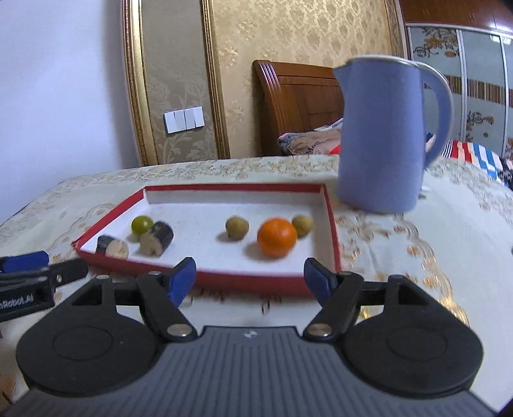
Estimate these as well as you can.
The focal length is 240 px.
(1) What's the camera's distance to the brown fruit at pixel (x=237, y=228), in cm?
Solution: The depth is 29.3 centimeters.
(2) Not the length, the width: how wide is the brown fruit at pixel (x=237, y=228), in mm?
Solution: Probably around 30 millimeters.
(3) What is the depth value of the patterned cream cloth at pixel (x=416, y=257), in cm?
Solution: Approximately 22.8 centimeters.
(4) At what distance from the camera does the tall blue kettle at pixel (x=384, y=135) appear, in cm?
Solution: About 29.0 centimeters.
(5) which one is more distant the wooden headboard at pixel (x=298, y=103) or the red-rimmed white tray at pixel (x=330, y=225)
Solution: The wooden headboard is farther.
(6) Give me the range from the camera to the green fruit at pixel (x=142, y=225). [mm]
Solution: 309 millimeters from the camera.
